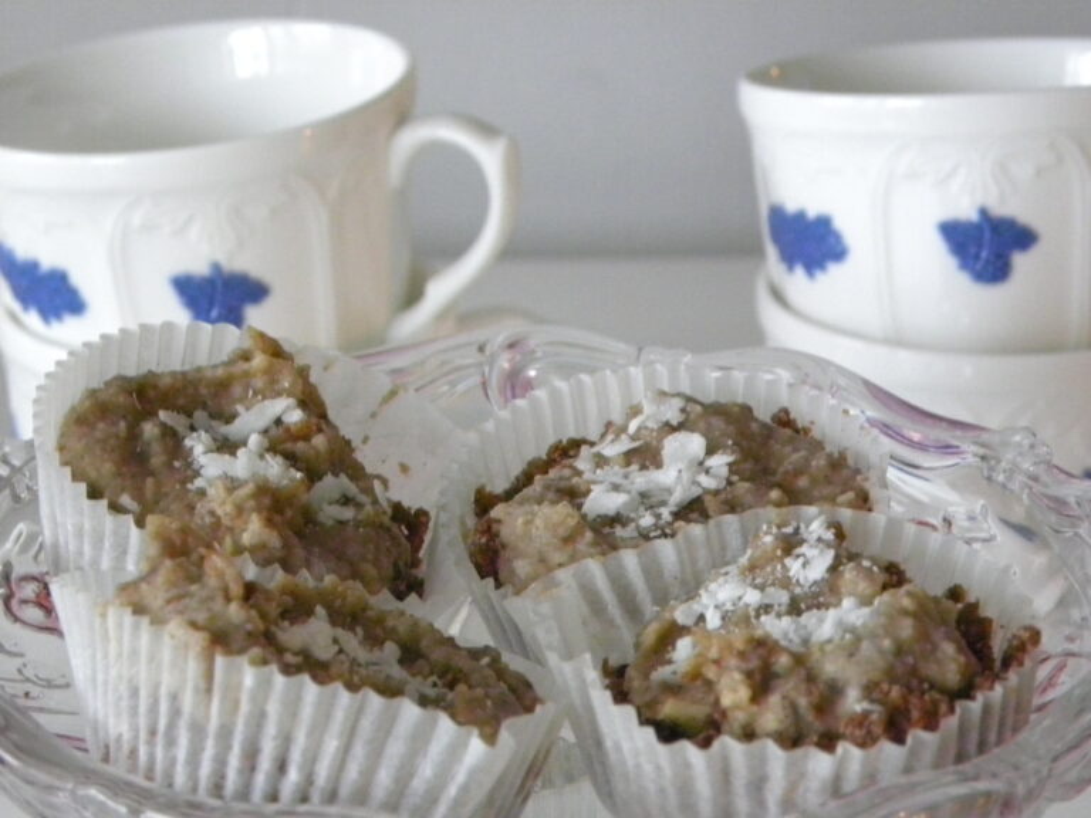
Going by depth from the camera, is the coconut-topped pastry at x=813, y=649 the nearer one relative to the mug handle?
yep
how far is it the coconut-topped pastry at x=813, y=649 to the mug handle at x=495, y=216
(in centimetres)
18.5 cm
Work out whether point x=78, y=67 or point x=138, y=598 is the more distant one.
point x=78, y=67
